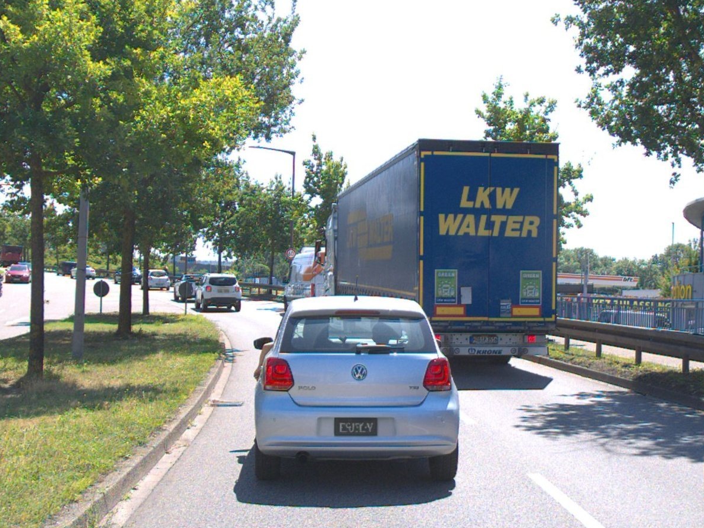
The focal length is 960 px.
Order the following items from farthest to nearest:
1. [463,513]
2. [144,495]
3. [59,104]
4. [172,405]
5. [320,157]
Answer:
[320,157], [59,104], [172,405], [144,495], [463,513]

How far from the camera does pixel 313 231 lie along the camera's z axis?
50.8 m

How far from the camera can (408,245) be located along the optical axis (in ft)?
59.6

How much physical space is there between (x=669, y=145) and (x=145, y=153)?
29.1ft

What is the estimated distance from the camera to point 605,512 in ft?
22.1

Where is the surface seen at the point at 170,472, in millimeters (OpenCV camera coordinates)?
(-1546, 1696, 8173)

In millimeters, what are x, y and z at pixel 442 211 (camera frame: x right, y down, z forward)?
(1578, -880, 16850)

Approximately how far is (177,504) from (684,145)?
12035 millimetres

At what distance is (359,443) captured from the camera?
713 centimetres

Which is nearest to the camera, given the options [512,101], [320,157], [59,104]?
[59,104]

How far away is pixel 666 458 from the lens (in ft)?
28.6

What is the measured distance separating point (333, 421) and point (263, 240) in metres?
66.9

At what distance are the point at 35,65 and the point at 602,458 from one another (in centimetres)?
787

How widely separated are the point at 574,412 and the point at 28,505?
7.89 metres

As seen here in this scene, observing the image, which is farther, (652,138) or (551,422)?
(652,138)

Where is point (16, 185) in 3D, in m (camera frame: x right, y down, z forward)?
(-5.19, -1.15, 15.03)

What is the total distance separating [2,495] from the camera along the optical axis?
628 centimetres

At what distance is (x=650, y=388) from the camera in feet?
47.1

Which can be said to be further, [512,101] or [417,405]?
[512,101]

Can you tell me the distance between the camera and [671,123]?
15764 mm

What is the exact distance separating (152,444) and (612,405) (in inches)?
273

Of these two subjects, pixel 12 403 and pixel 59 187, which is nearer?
pixel 12 403

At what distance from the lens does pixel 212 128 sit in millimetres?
14051
